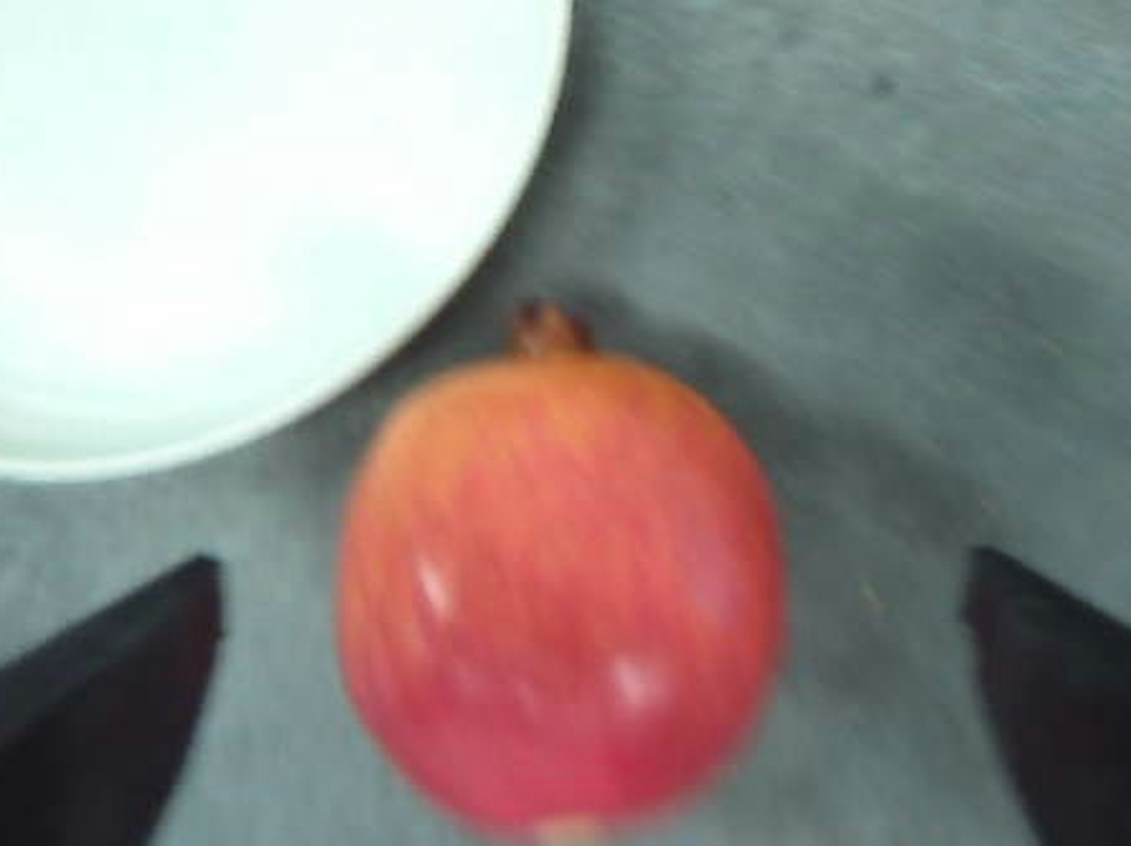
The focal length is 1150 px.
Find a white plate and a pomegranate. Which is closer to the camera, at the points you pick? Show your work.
White plate: pixel (146, 64), depth: about 27.4 cm
Pomegranate: pixel (562, 585), depth: about 16.3 cm
Comparison: 16.3 < 27.4
Closer: pomegranate
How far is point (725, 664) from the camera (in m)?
0.169
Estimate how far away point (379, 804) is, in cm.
22.6
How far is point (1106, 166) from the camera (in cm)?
24.6
